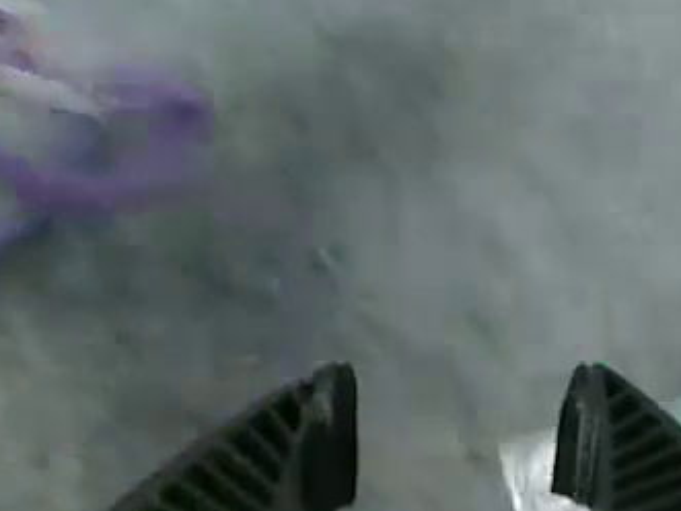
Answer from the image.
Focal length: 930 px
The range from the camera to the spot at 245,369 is 26 cm.
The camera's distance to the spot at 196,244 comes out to 28 cm.
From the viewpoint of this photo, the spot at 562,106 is 26 cm away.
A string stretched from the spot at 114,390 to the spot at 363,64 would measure 12 cm.
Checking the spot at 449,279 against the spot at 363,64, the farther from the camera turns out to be the spot at 363,64.
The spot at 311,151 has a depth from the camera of 28 cm.
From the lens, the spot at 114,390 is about 27 cm away.
